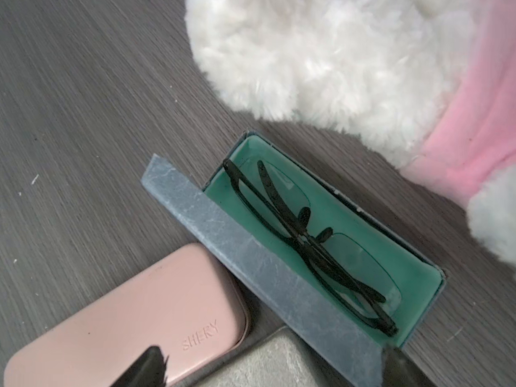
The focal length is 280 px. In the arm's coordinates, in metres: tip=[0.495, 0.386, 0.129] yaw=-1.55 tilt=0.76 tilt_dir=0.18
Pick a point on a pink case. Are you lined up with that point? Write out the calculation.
Pink case: pixel (176, 309)
Going straight down, the gripper lands at: (305, 322)
Gap right in the picture: about -0.077 m
Gap up in the picture: about 0.010 m
Picture right, in the arm's axes = (cos(yaw), sin(yaw)) = (cos(-1.55), sin(-1.55)) = (0.021, -1.000)
Picture up, in the arm's axes = (-sin(yaw), cos(yaw)) = (1.000, 0.021)
Move = gap right * picture right + gap up * picture up = -0.077 * (0.021, -1.000) + 0.010 * (1.000, 0.021) = (0.008, 0.077) m
New position = tip + move = (0.495, 0.386) + (0.008, 0.077) = (0.503, 0.463) m
Length of the move = sqrt(0.008^2 + 0.077^2) = 0.077 m
Lined up (within 0.02 m)? 0.077 >= 0.02, so no
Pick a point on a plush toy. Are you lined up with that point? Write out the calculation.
Plush toy: pixel (515, 88)
Going straight down, the gripper lands at: (305, 322)
Gap right in the picture: about 0.089 m
Gap up in the picture: about 0.088 m
Picture right, in the arm's axes = (cos(yaw), sin(yaw)) = (cos(-1.55), sin(-1.55)) = (0.021, -1.000)
Picture up, in the arm's axes = (-sin(yaw), cos(yaw)) = (1.000, 0.021)
Move = gap right * picture right + gap up * picture up = 0.089 * (0.021, -1.000) + 0.088 * (1.000, 0.021) = (0.090, -0.087) m
New position = tip + move = (0.495, 0.386) + (0.090, -0.087) = (0.585, 0.299) m
Length of the move = sqrt(0.090^2 + (-0.087)^2) = 0.125 m
Lined up (within 0.02 m)? 0.125 >= 0.02, so no
